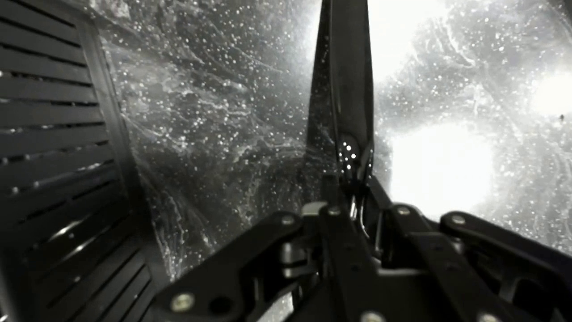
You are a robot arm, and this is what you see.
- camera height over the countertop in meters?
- around 0.202 m
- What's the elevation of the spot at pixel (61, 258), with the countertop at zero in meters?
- around 0.085 m
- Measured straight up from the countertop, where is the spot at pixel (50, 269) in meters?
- around 0.091 m
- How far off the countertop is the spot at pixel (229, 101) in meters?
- around 0.000 m
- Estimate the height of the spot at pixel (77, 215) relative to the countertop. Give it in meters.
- around 0.068 m
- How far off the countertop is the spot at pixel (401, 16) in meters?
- around 0.000 m
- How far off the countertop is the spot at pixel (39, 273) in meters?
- around 0.097 m
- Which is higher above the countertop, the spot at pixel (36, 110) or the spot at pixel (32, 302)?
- the spot at pixel (32, 302)
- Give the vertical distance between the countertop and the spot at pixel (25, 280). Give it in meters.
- around 0.102 m
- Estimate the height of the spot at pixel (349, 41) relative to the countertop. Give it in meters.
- around 0.034 m
